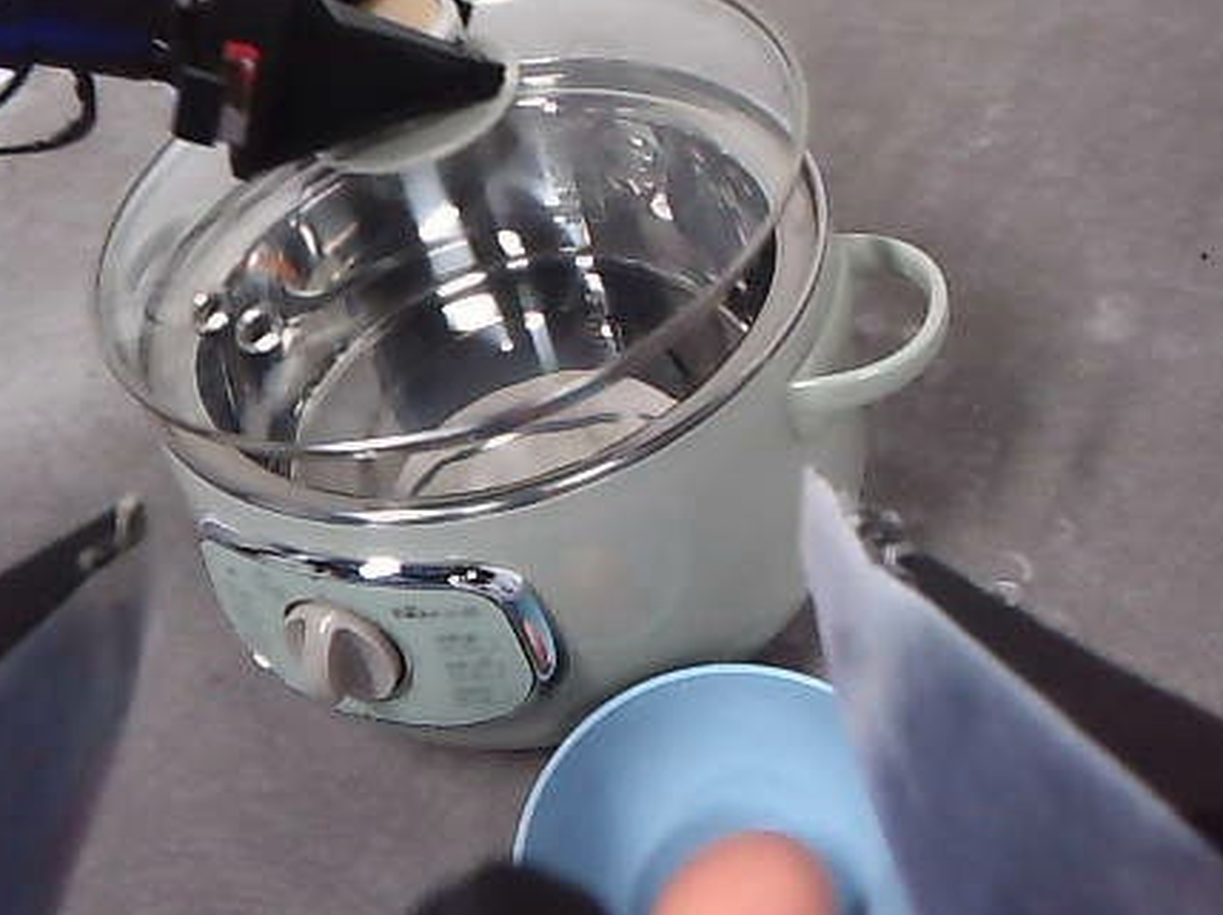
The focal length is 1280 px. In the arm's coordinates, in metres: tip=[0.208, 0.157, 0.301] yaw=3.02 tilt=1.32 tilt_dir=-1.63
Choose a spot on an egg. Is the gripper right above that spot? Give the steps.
Egg: pixel (748, 910)
Where the gripper would land: below the picture
Offset right in the picture ≈ 0.022 m
Offset up in the picture ≈ 0.088 m
Picture right, in the arm's axes = (cos(yaw), sin(yaw)) = (cos(3.02), sin(3.02)) = (-0.993, 0.121)
Picture up, in the arm's axes = (-sin(yaw), cos(yaw)) = (-0.121, -0.993)
Move = offset right × picture right + offset up × picture up = 0.022 × (-0.993, 0.121) + 0.088 × (-0.121, -0.993) = (-0.032, -0.085) m
Target = tip + move = (0.208, 0.157) + (-0.032, -0.085) = (0.176, 0.072) m
Length of the move = √((-0.032)² + (-0.085)²) = 0.091 m
Lined up (within 0.02 m)? 0.091 ≥ 0.02, so no
